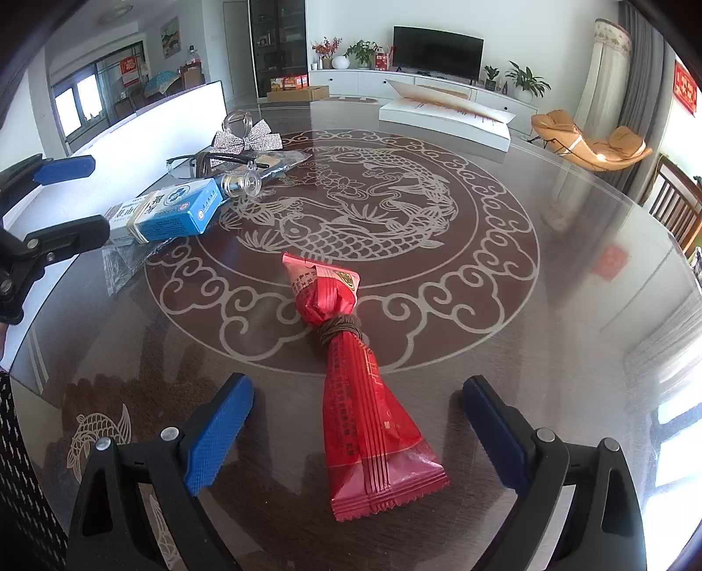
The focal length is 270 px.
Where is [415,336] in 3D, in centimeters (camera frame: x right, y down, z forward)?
(3.1, 1.8, 13.5)

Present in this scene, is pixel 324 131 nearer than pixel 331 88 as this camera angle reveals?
Yes

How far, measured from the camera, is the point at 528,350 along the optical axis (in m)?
0.128

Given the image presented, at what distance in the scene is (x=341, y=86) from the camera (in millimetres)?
2228

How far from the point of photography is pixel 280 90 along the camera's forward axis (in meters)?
2.218

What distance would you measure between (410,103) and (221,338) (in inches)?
17.89

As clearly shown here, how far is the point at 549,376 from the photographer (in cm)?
11.8

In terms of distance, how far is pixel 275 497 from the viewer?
0.088 m

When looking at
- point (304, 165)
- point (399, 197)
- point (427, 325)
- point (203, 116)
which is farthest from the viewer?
point (203, 116)

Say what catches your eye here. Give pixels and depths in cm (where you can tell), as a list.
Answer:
- round glass-topped table (549,308)
- red snack packet (356,374): 9.4 cm

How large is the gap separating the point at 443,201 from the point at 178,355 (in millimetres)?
225

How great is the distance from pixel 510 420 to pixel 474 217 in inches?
6.76

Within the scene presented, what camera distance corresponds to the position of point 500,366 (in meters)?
0.123

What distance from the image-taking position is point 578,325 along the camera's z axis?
137 millimetres

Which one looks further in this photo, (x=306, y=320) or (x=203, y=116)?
(x=203, y=116)

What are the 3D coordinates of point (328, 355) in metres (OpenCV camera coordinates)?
(-0.011, 0.022, 0.107)

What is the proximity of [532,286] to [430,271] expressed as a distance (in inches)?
2.95

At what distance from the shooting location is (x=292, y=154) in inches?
9.55
